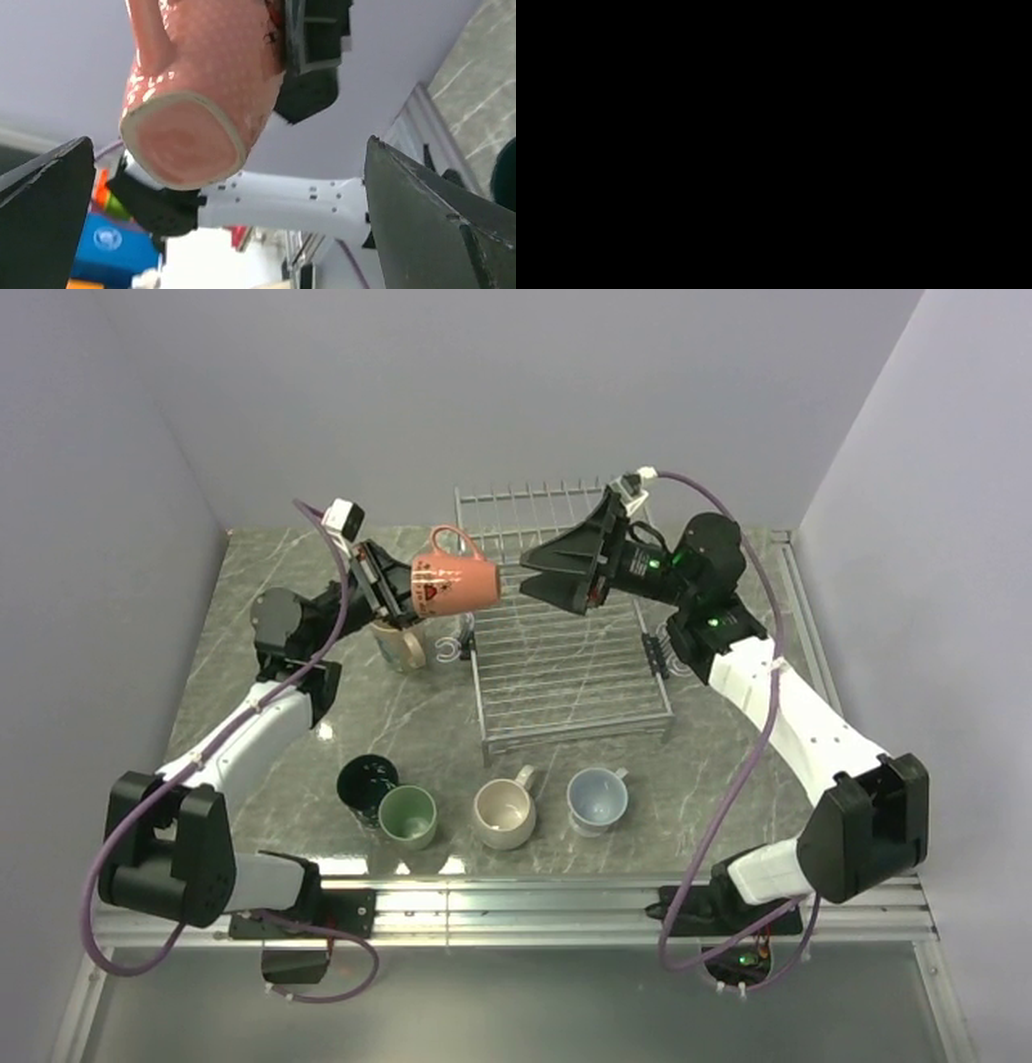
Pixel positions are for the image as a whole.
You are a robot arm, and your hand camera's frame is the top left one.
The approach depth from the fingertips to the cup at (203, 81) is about 34 mm.
